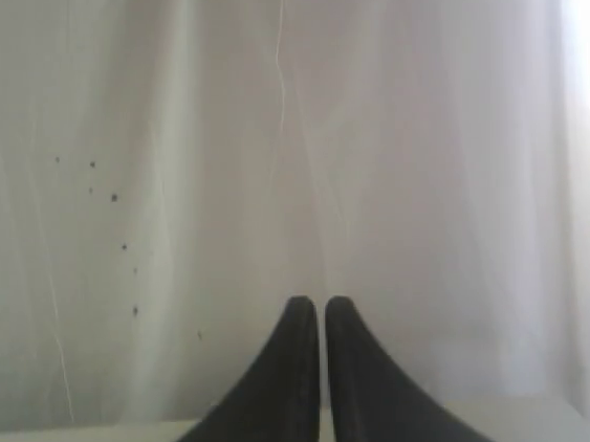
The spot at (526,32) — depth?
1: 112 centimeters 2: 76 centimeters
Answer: 2
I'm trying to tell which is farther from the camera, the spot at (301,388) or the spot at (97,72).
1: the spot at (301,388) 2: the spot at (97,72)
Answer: 2
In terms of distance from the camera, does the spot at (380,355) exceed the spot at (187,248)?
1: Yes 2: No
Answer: 2
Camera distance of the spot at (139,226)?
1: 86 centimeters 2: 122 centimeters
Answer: 1
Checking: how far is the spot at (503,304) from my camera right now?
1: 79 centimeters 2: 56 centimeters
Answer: 1
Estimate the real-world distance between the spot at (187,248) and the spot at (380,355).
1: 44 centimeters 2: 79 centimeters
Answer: 2
